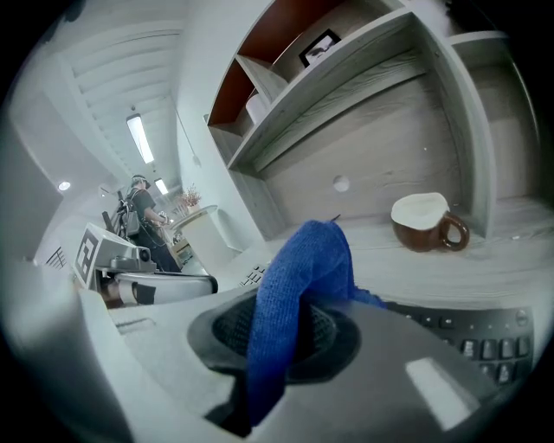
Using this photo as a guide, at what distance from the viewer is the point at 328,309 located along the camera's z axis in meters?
0.064

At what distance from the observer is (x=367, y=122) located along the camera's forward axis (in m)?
0.222

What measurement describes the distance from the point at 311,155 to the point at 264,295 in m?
0.398

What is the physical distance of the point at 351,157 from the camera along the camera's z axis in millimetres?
292

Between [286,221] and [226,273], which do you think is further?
[286,221]

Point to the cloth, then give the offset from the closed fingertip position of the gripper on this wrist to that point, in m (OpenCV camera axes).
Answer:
(299,294), offset (0.020, -0.006, -0.030)

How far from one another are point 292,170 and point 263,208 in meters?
0.199

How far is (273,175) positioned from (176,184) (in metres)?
4.242

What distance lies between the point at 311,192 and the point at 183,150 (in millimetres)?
2142

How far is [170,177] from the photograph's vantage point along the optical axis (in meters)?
2.829

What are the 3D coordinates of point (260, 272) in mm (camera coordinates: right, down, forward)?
(-42, 117, 284)

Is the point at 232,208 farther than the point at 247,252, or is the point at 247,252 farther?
the point at 232,208

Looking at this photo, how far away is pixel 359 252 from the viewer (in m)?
0.228

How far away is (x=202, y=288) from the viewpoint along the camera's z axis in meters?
0.108

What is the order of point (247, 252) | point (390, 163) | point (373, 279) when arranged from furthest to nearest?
1. point (247, 252)
2. point (390, 163)
3. point (373, 279)

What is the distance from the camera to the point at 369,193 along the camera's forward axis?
0.305 meters

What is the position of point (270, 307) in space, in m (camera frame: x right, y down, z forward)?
(-0.005, 0.051, 0.068)

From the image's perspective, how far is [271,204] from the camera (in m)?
0.579
